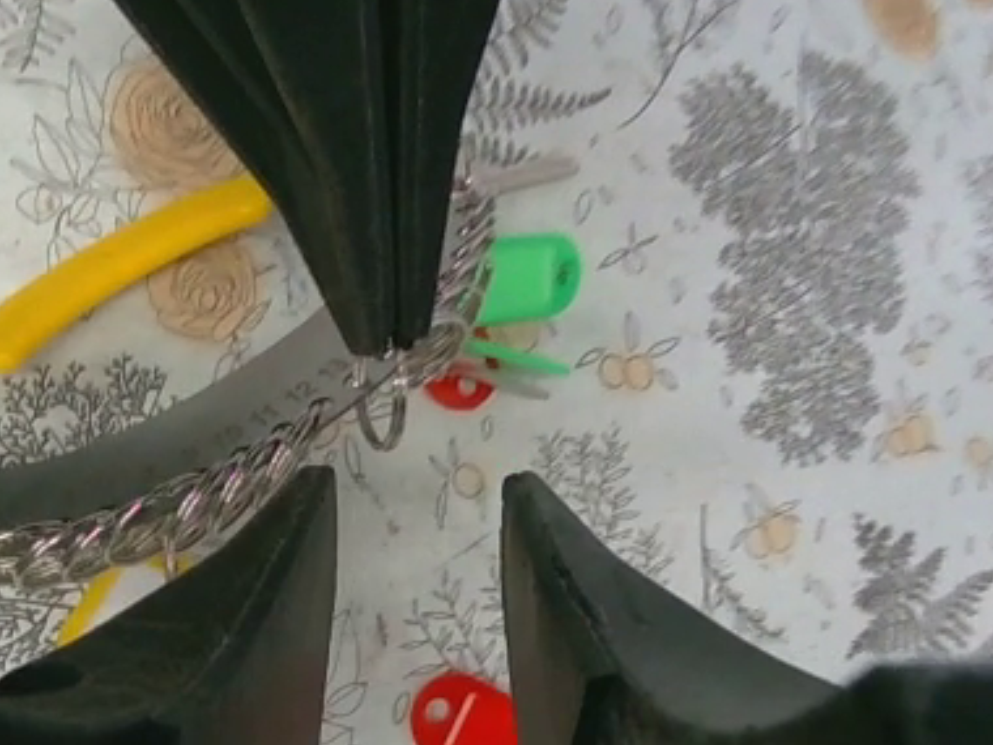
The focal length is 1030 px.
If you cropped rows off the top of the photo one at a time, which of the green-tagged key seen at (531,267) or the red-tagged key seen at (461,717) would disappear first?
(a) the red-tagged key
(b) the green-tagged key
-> (b) the green-tagged key
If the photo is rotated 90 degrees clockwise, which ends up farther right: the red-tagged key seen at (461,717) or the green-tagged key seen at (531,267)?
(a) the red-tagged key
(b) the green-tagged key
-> (b) the green-tagged key
